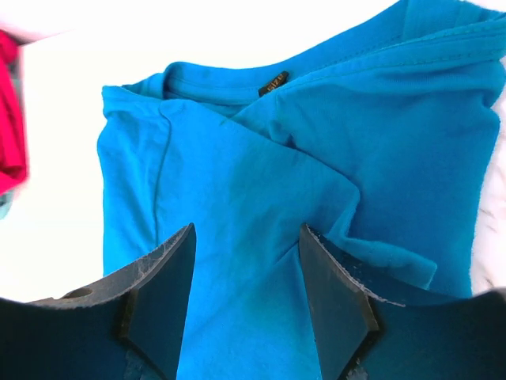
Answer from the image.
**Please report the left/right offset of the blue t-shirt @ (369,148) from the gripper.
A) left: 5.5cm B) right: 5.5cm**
B

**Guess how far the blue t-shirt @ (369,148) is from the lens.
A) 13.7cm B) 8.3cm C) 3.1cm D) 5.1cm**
A

